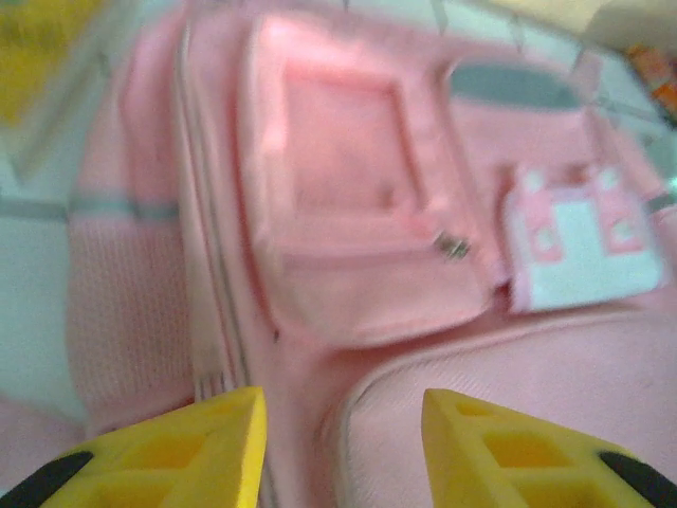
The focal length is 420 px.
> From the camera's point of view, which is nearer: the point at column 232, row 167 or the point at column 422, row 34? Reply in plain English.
The nearer to the camera, of the point at column 232, row 167 and the point at column 422, row 34, is the point at column 232, row 167.
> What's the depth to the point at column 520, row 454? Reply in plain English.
The range from the camera to the point at column 520, row 454 is 73 mm.
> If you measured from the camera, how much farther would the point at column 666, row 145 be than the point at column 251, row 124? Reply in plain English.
The additional distance from the camera to the point at column 666, row 145, beyond the point at column 251, row 124, is 261 mm.
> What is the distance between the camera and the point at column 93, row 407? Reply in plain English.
The range from the camera to the point at column 93, row 407 is 155 mm.
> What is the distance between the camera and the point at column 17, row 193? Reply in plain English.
In this image, the depth of the point at column 17, row 193 is roughly 193 mm.
